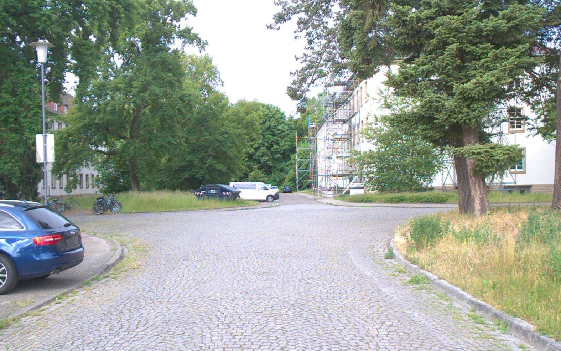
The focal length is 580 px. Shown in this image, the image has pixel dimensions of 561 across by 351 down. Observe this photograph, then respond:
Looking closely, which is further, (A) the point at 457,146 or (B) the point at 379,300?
(A) the point at 457,146

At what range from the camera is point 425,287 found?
9.29 m

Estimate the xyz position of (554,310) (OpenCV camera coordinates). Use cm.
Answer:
(294, 138, 618)

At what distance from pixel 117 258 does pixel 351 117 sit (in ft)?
171

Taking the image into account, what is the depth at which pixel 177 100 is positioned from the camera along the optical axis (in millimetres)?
58526

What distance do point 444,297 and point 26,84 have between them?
21.1 m

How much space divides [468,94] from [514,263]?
8024 millimetres

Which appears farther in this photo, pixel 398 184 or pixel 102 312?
pixel 398 184

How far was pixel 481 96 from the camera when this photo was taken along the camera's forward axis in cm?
1539

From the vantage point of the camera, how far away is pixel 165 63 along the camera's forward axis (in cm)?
6354

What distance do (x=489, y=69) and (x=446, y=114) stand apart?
1.62m

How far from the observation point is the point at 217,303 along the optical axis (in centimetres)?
785

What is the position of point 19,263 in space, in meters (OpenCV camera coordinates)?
(-4.18, 1.35, 9.16)

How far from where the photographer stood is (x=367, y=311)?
721 cm

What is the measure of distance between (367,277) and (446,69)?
26.8 ft

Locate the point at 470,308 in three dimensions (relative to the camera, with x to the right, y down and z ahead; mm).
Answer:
(2510, 1674, 7578)

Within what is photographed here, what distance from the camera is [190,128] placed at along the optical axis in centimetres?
7567

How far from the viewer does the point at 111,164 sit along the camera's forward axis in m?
62.9

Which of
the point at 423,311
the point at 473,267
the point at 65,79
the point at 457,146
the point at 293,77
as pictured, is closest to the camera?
the point at 423,311

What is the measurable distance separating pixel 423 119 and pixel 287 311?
38.9 ft

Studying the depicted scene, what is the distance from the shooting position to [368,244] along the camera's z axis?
15302mm

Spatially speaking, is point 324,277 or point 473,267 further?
point 324,277

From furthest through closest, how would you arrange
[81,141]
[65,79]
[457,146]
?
[81,141] → [65,79] → [457,146]
